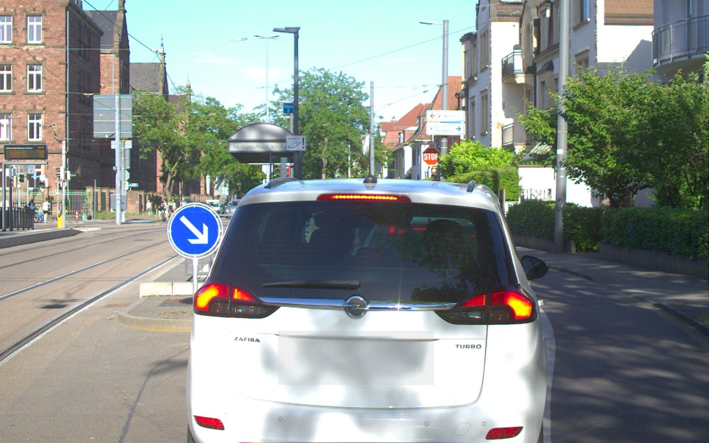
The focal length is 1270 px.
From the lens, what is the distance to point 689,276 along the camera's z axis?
79.8 ft

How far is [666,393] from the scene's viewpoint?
10619 millimetres

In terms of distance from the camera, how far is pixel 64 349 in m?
12.8

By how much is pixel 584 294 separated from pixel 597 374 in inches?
372

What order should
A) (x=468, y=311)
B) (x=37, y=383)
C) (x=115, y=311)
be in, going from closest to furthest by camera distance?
(x=468, y=311), (x=37, y=383), (x=115, y=311)

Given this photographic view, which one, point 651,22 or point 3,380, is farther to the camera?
point 651,22

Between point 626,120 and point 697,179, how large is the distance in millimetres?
5335

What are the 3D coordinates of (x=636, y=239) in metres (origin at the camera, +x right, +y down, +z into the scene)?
(6.47, 0.52, 28.82)

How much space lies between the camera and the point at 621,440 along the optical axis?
833 cm

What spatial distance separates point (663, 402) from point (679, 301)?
9787 mm

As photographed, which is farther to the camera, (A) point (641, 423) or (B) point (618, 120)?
(B) point (618, 120)

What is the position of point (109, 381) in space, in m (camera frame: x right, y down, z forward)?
(-2.03, 1.37, 10.57)

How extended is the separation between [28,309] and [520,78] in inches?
1984

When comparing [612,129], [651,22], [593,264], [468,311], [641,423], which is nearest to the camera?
[468,311]

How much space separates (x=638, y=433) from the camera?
8.63 m

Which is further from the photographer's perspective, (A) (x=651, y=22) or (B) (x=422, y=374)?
(A) (x=651, y=22)

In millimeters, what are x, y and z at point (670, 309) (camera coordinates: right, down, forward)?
(4672, 1347, 18544)

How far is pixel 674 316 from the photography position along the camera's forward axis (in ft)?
57.5

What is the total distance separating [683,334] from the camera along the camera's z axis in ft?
49.7

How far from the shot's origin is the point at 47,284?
22.4m

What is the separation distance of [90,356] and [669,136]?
65.4 ft

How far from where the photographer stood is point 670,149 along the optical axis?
28936 millimetres

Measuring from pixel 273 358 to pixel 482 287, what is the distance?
1.02 m
